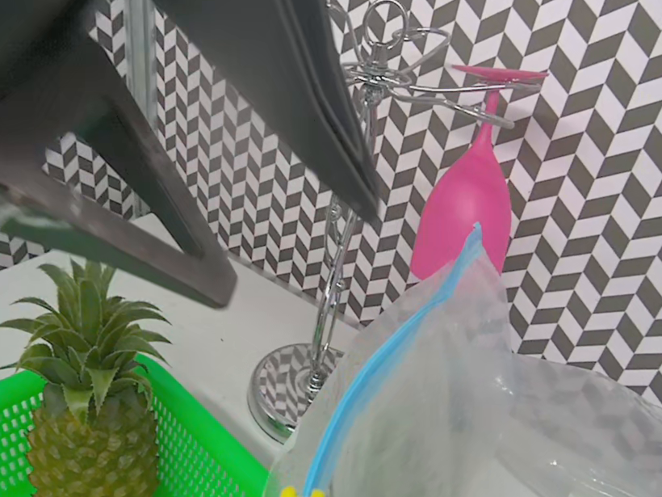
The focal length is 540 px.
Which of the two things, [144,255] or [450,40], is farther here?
[450,40]

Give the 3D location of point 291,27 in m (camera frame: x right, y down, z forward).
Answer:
(-0.008, -0.035, 0.098)

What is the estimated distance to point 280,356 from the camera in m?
0.629

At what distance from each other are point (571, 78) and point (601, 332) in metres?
0.228

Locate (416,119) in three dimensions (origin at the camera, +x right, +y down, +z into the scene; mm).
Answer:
(85, -125, 623)

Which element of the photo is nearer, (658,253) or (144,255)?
(144,255)

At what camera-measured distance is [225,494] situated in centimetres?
36.8

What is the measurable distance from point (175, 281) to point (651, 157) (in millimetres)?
487

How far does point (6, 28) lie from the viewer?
8.7 cm

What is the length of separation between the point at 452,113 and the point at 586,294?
0.213m

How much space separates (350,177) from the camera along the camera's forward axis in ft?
0.393

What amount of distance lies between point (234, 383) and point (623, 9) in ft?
1.551

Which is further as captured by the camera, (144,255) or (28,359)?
(28,359)

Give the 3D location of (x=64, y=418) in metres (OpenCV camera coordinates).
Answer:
(-0.180, 0.108, 0.335)

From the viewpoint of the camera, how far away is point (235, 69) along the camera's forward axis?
100mm

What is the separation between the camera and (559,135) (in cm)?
55.0

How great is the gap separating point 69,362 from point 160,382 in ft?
0.290

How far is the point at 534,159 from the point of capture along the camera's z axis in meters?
0.567

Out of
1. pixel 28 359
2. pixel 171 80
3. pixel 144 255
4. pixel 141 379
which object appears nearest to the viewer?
pixel 144 255

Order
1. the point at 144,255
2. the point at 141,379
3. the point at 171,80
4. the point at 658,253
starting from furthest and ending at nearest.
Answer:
the point at 171,80 > the point at 658,253 > the point at 141,379 > the point at 144,255

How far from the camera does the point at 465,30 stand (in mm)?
562

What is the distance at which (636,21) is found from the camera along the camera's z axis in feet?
1.635
